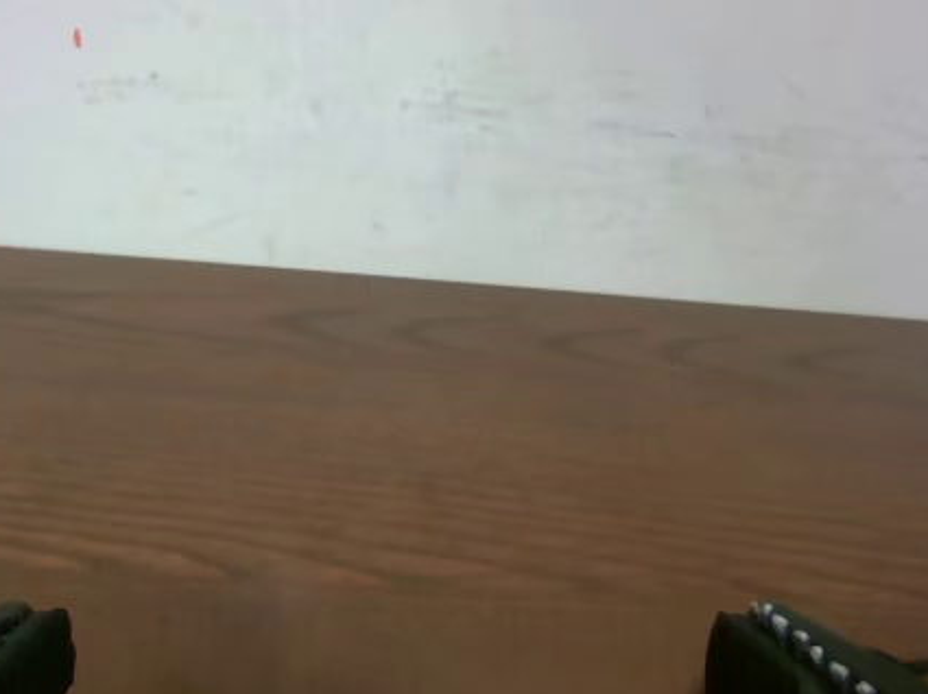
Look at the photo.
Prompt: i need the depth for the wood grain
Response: ~0.368 metres

